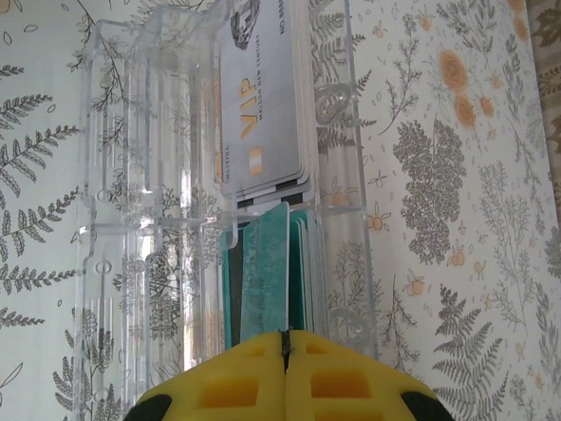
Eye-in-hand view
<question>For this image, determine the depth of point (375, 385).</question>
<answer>6.6 cm</answer>
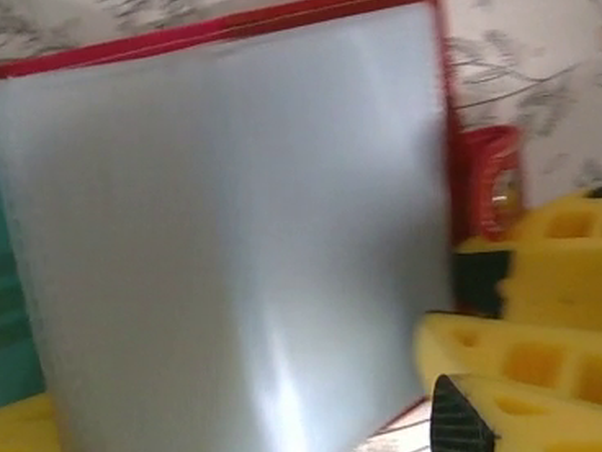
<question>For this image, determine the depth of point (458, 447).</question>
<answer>8.7 cm</answer>
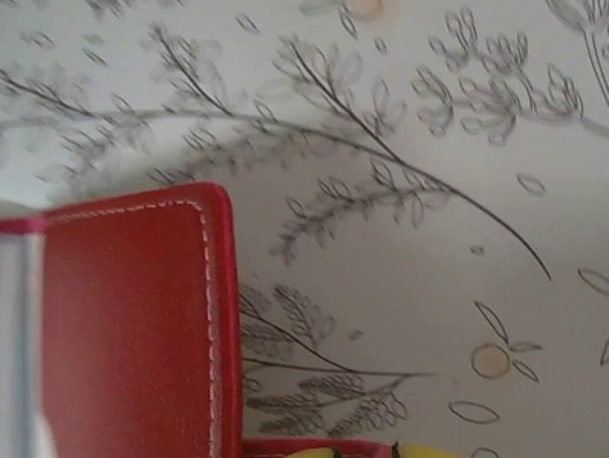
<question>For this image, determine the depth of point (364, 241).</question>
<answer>13.8 cm</answer>
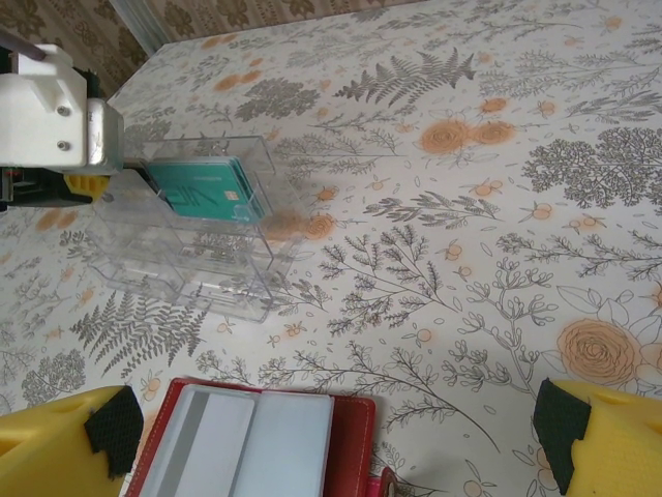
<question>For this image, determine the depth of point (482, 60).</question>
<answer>41.7 cm</answer>
